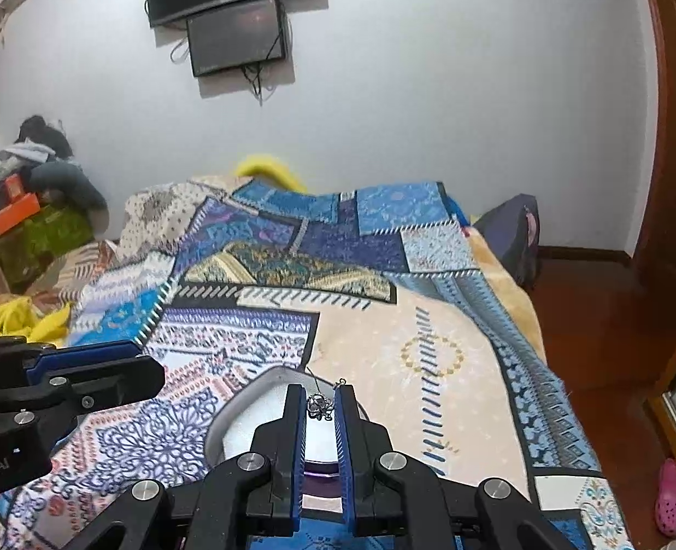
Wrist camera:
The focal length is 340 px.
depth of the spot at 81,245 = 138cm
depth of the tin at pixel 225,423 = 19cm
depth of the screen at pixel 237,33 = 104cm
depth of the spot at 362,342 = 29cm
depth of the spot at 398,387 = 24cm
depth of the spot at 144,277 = 50cm
